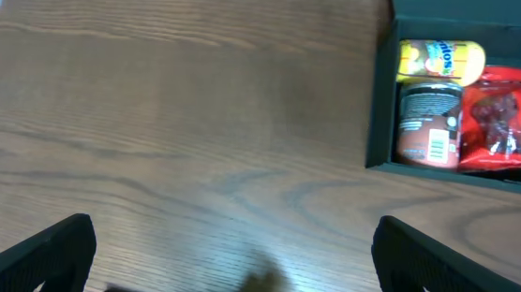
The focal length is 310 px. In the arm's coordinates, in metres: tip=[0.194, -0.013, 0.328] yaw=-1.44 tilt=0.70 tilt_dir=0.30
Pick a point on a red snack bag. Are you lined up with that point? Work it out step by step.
Red snack bag: pixel (496, 96)
Where the gripper would land if it went straight down: (264, 204)
Error right in the image ~ 0.282 m
Error up in the image ~ 0.128 m
Image right, in the arm's axes = (cos(yaw), sin(yaw)) = (cos(-1.44), sin(-1.44)) = (0.130, -0.991)
Image up, in the arm's axes = (-sin(yaw), cos(yaw)) = (0.991, 0.130)
Move = error right * image right + error up * image up = 0.282 * (0.130, -0.991) + 0.128 * (0.991, 0.130) = (0.164, -0.263) m
Goal = tip + move = (0.194, -0.013) + (0.164, -0.263) = (0.358, -0.276) m
Distance to move = sqrt(0.164**2 + (-0.263)**2) = 0.310 m
Lined up (within 0.02 m)? 0.310 >= 0.02, so no
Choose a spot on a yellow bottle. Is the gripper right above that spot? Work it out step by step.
Yellow bottle: pixel (436, 59)
Where the gripper would land if it went straight down: (264, 204)
Error right in the image ~ 0.214 m
Error up in the image ~ 0.174 m
Image right, in the arm's axes = (cos(yaw), sin(yaw)) = (cos(-1.44), sin(-1.44)) = (0.130, -0.991)
Image up, in the arm's axes = (-sin(yaw), cos(yaw)) = (0.991, 0.130)
Move = error right * image right + error up * image up = 0.214 * (0.130, -0.991) + 0.174 * (0.991, 0.130) = (0.200, -0.189) m
Goal = tip + move = (0.194, -0.013) + (0.200, -0.189) = (0.394, -0.202) m
Distance to move = sqrt(0.200**2 + (-0.189)**2) = 0.275 m
Lined up (within 0.02 m)? 0.275 >= 0.02, so no
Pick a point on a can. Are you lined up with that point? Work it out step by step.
Can: pixel (431, 99)
Where the gripper would land if it went straight down: (264, 204)
Error right in the image ~ 0.197 m
Error up in the image ~ 0.119 m
Image right, in the arm's axes = (cos(yaw), sin(yaw)) = (cos(-1.44), sin(-1.44)) = (0.130, -0.991)
Image up, in the arm's axes = (-sin(yaw), cos(yaw)) = (0.991, 0.130)
Move = error right * image right + error up * image up = 0.197 * (0.130, -0.991) + 0.119 * (0.991, 0.130) = (0.144, -0.180) m
Goal = tip + move = (0.194, -0.013) + (0.144, -0.180) = (0.338, -0.193) m
Distance to move = sqrt(0.144**2 + (-0.180)**2) = 0.231 m
Lined up (within 0.02 m)? 0.231 >= 0.02, so no
